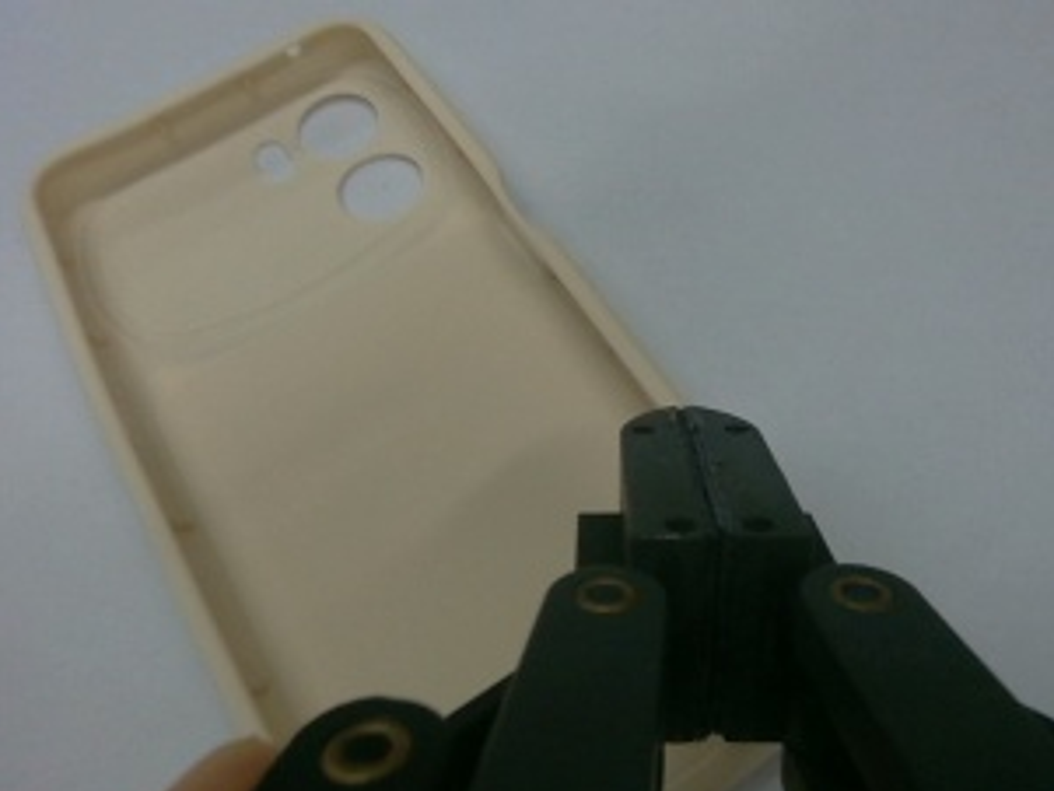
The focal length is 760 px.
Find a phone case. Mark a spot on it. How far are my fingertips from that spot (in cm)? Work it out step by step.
Where the fingertips would meet: at (686, 471), depth ≈ 11.4 cm
Phone case: at (369, 376), depth ≈ 13.8 cm
Ahead = object depth - fingertip depth = 13.8 - 11.4 = 2.4 cm
Right of the fingertips ≈ -5.5 cm
Down from the fingertips ≈ -1.6 cm
Total distance = √(ahead² + right² + down²) = √(2.4² + (-5.5)² + (-1.6)²) = 6.2 cm
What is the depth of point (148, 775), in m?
0.110
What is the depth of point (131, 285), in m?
0.148
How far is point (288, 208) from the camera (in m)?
0.155
